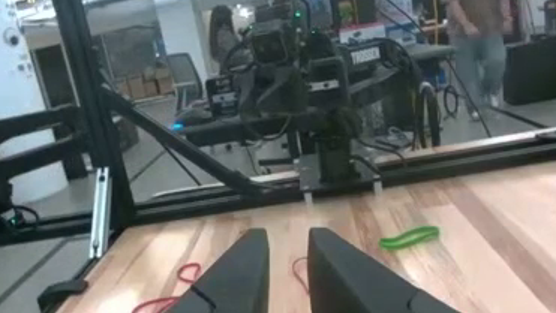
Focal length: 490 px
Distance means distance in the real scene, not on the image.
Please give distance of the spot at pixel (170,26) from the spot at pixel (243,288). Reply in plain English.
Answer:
It's about 464.3 cm.
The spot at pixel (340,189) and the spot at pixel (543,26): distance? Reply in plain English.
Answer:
Straight line: 433.6 cm.
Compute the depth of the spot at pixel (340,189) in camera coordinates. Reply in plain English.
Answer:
It's about 76.4 cm away.
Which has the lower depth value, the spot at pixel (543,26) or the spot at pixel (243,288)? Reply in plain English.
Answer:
The spot at pixel (243,288), it seems.
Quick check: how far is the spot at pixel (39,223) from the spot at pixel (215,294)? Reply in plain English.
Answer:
Close to 89.7 cm.
